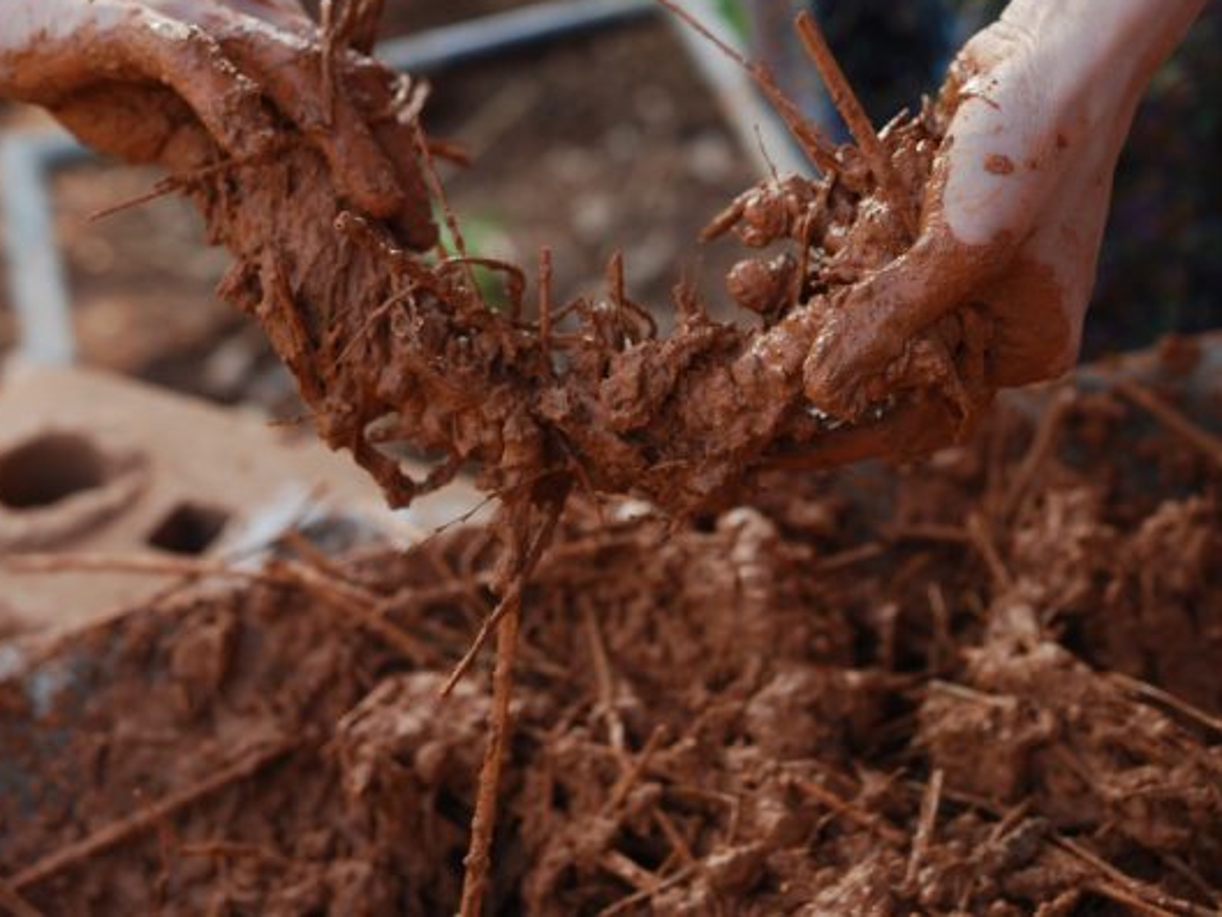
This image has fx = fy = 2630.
Estimate how far from the lens the clump of wet clay @ [582, 350] is.
Answer: approximately 72.7 cm
